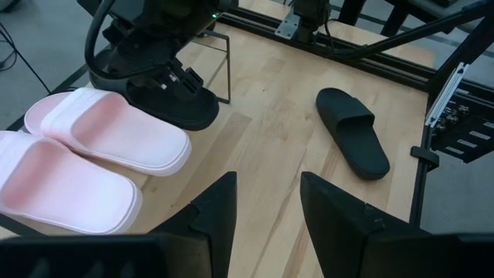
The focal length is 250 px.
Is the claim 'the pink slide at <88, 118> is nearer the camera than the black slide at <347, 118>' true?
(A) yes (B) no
A

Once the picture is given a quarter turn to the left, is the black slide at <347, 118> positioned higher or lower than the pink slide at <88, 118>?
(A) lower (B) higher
B

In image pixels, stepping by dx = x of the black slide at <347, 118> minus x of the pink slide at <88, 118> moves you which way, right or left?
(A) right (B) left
A

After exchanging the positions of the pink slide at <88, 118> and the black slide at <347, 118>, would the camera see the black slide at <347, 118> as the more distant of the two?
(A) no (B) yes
A

